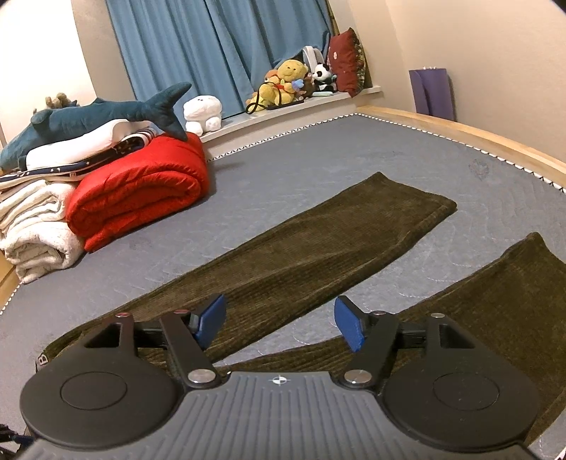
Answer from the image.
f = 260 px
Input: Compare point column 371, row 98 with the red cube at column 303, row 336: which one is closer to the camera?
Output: I'd need a view that shows the red cube, and this one doesn't.
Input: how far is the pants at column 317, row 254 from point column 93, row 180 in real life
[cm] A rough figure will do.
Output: ~85 cm
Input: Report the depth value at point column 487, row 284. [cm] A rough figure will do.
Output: Depth: 28 cm.
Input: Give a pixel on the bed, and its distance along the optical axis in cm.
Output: column 301, row 170, 86 cm
